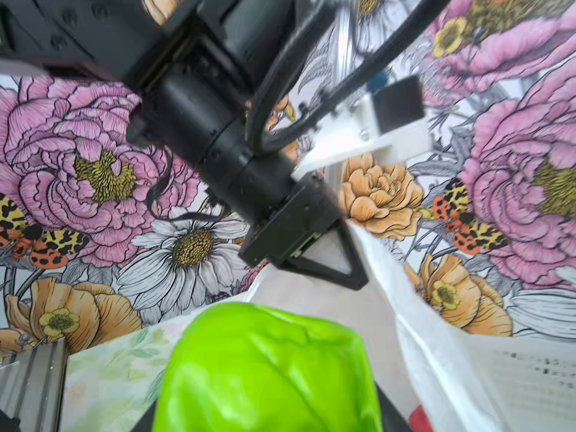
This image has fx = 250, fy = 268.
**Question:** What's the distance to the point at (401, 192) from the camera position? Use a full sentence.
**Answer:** The point at (401, 192) appears at a camera distance of 0.669 m.

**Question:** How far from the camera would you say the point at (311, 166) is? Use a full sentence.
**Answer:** From the viewpoint of this photo, the point at (311, 166) is 0.172 m away.

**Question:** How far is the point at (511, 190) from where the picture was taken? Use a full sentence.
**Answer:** From where the picture was taken, the point at (511, 190) is about 0.501 m away.

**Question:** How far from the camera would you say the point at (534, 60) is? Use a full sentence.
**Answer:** Relative to the camera, the point at (534, 60) sits at a depth of 0.464 m.

